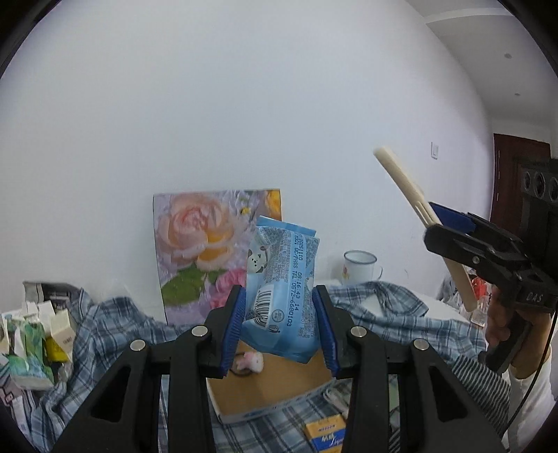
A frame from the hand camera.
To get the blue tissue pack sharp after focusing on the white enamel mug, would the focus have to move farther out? no
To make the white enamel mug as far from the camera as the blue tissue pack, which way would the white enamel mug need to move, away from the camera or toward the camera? toward the camera
